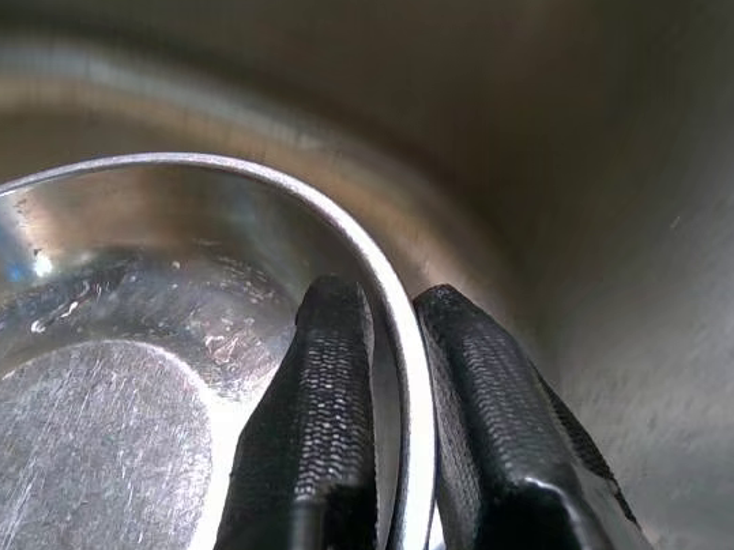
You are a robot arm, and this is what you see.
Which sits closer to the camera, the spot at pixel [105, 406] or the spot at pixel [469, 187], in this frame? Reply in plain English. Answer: Of the spot at pixel [105, 406] and the spot at pixel [469, 187], nearest the camera position is the spot at pixel [105, 406].
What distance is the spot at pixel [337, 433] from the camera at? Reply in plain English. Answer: The depth of the spot at pixel [337, 433] is 6.3 cm.
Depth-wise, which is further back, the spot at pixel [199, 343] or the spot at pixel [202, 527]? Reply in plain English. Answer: When the spot at pixel [199, 343] and the spot at pixel [202, 527] are compared by camera distance, the farther is the spot at pixel [199, 343].
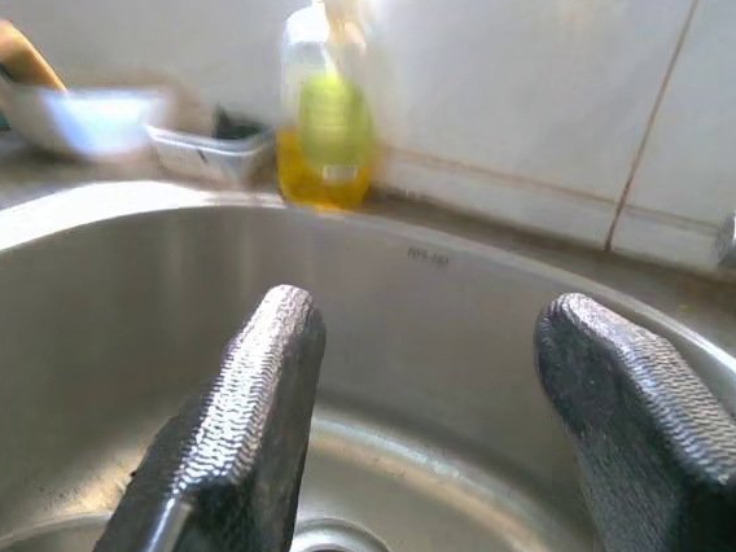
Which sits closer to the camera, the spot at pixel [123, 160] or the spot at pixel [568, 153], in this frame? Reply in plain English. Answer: Of the spot at pixel [123, 160] and the spot at pixel [568, 153], nearest the camera position is the spot at pixel [568, 153].
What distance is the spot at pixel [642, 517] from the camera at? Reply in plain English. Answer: The depth of the spot at pixel [642, 517] is 6.5 cm.
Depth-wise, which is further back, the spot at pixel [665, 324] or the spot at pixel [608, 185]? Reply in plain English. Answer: When the spot at pixel [665, 324] and the spot at pixel [608, 185] are compared by camera distance, the farther is the spot at pixel [608, 185].
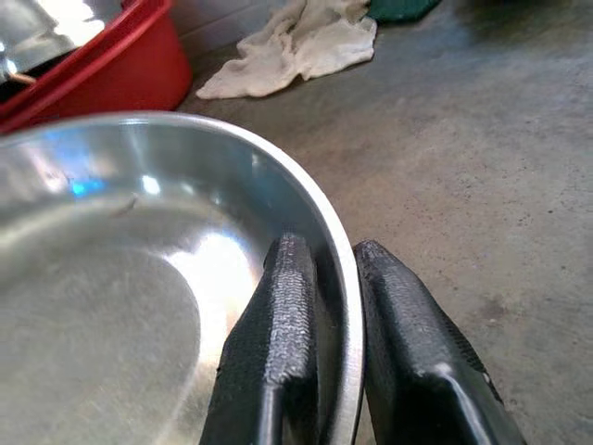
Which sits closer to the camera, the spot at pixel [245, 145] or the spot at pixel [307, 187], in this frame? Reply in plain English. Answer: Of the spot at pixel [245, 145] and the spot at pixel [307, 187], nearest the camera position is the spot at pixel [307, 187].
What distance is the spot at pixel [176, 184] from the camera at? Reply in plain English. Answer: The depth of the spot at pixel [176, 184] is 15.6 cm.
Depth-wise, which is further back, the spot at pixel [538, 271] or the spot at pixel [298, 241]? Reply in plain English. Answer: When the spot at pixel [538, 271] and the spot at pixel [298, 241] are compared by camera distance, the farther is the spot at pixel [538, 271].
